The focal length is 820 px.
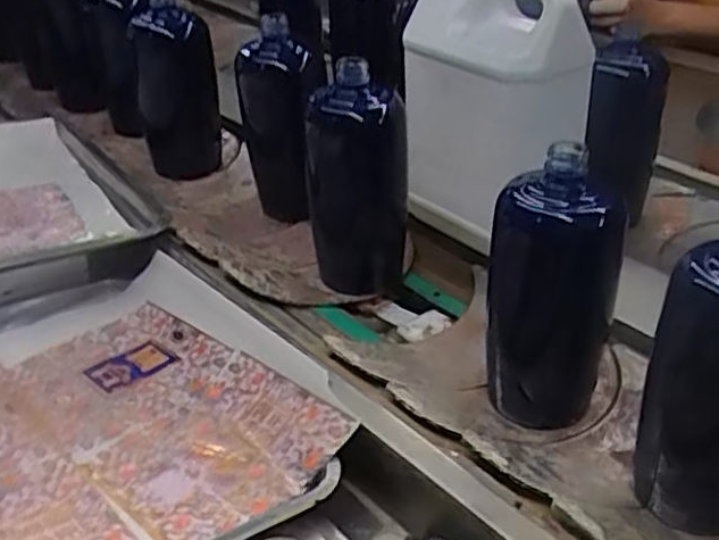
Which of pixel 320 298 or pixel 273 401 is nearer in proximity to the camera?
pixel 273 401

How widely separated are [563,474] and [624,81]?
418 mm

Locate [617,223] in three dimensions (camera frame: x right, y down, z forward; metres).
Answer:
(0.167, -0.030, 0.521)

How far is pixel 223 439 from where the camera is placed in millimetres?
576

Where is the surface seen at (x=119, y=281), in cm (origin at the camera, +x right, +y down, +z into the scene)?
(-21.3, 1.1, 75.1)

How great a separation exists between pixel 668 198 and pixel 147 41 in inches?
22.74

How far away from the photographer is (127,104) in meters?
0.948

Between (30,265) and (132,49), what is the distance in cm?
28.4

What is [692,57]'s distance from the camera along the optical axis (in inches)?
62.98

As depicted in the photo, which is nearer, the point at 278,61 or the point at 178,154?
the point at 278,61

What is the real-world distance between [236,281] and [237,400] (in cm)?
14.6

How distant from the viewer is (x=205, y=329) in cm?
67.0

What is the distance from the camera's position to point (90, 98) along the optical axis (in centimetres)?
105.8

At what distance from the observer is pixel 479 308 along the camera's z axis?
661 mm

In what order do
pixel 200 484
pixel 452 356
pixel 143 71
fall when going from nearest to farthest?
pixel 200 484 → pixel 452 356 → pixel 143 71

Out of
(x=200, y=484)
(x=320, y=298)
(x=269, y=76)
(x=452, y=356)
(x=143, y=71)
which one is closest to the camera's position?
(x=200, y=484)

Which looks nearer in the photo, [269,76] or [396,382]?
[396,382]

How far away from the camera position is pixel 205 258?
0.764 m

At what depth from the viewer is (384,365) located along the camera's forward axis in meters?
0.611

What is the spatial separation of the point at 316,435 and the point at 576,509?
18.0cm

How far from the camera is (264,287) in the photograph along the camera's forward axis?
711 mm

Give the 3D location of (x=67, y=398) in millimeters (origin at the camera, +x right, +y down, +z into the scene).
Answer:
(-214, 95, 620)

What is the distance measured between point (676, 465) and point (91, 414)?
0.408 m
